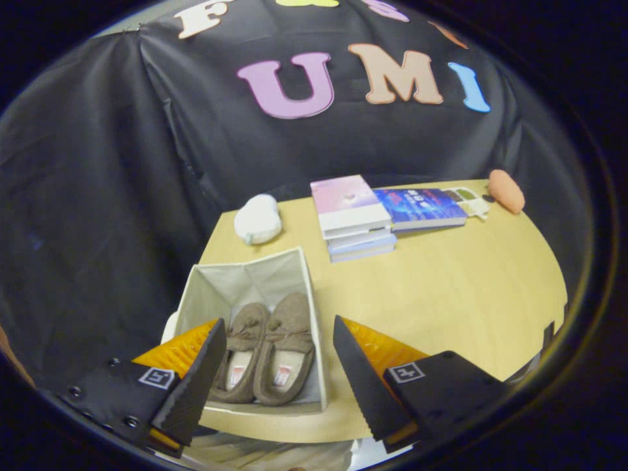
The 3D distance between the white pouch at [258, 219] and the blue book at [420, 208] comes to 446 mm.
Measured from the camera, the spot at [409, 193] is 600 mm away.
The distance from the camera to the light wooden table at [446, 288] comes out to 390 mm.
